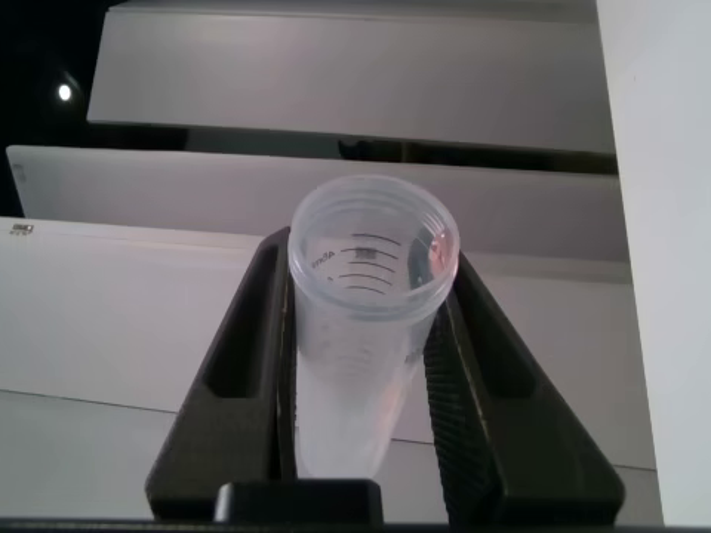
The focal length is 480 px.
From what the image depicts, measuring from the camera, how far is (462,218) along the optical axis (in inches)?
42.62

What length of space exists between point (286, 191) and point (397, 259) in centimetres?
103.0

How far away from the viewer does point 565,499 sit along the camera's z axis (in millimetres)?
66

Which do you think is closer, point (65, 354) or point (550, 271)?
point (550, 271)

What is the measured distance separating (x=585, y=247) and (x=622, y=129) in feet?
2.632

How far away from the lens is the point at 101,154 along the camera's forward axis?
3.625ft

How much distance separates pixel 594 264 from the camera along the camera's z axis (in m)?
0.883

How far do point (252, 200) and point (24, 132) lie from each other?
237.9cm

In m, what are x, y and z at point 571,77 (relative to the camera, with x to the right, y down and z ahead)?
(0.646, -0.571, 1.507)

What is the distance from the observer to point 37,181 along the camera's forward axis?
1.148m

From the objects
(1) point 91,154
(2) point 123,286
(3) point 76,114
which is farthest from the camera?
(3) point 76,114

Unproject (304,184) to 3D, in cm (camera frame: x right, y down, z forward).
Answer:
(-12.1, -19.1, 110.8)

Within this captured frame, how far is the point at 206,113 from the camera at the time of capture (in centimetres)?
150.2

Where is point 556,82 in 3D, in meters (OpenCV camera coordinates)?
(0.603, -0.559, 1.507)

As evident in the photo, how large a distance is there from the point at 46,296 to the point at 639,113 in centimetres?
108.1

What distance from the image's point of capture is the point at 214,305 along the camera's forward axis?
0.942 meters

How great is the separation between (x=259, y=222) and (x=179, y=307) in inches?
11.95

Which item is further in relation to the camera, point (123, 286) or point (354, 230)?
point (123, 286)

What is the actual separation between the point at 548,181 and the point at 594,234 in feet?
0.502

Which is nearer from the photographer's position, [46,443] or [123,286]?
[123,286]

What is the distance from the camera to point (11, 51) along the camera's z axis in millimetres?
2533

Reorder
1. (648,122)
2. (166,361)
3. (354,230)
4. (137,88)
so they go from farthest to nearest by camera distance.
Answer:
(137,88), (166,361), (648,122), (354,230)

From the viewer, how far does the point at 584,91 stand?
1.504 m
